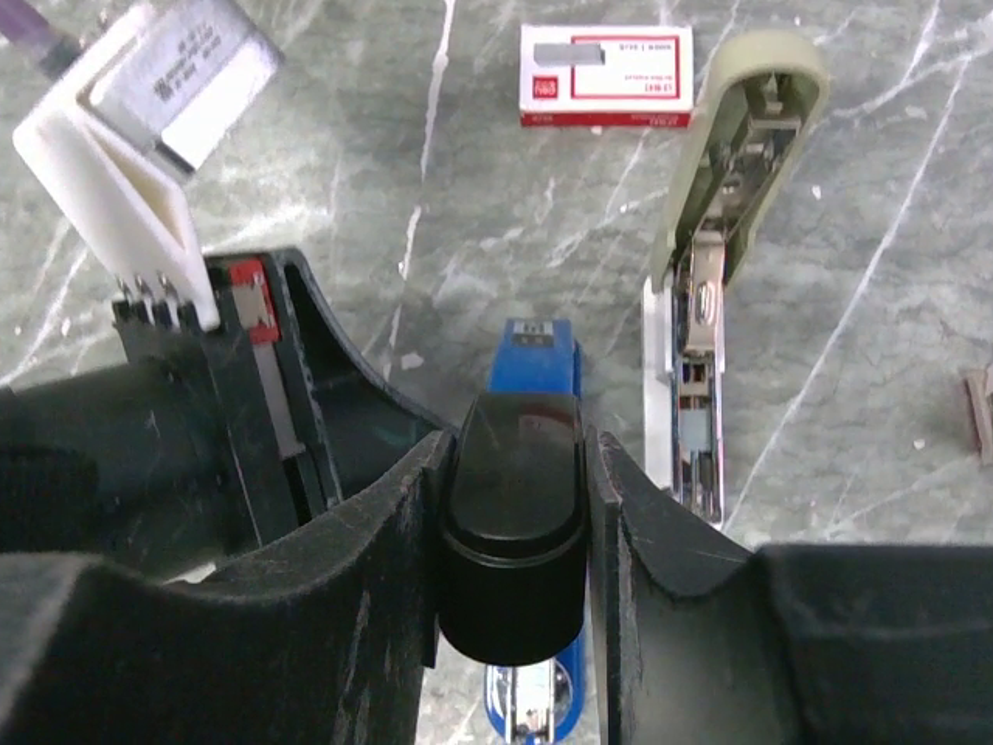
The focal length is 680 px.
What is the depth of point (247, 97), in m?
0.148
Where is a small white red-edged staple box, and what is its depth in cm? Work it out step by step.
Position in the image: (605, 73)
Endpoints: (520, 76), (692, 76)
Apparent size = 692 - 520 = 172 px
Physical size: about 6.8 cm
Depth = focal length * physical size / apparent size = 680 * 6.8 / 172 = 26.9 cm
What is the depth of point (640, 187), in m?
0.276
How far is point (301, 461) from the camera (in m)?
0.171
